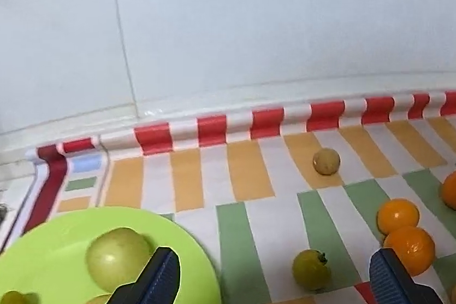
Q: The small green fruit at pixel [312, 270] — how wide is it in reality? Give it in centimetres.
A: 2.6 cm
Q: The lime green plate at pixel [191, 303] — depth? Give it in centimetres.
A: 20.9 cm
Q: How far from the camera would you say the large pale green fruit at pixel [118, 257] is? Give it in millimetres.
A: 206 mm
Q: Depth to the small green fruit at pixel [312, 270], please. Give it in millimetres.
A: 225 mm
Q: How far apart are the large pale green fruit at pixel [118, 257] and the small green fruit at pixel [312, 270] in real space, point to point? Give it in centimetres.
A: 13.5 cm
